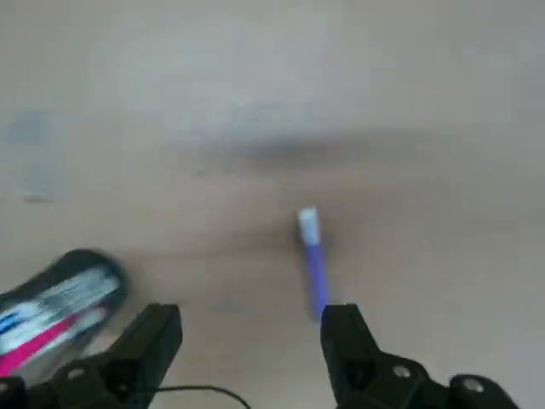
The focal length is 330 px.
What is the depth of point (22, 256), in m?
0.344
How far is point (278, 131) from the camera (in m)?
0.307
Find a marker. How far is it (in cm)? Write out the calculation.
Pixel: (312, 262)
Opposite edges: (305, 265), (326, 262)
Span in pixels = √((326 - 305)² + (265 - 262)²) = 21 px
Actual span ≈ 2.1 cm
Distance from the camera = focal length × actual span / span in pixels = 330 × 2.1 / 21 = 33.0 cm
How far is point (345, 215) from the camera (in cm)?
32.9
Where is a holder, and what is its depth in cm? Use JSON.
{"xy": [59, 307], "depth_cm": 28.8}
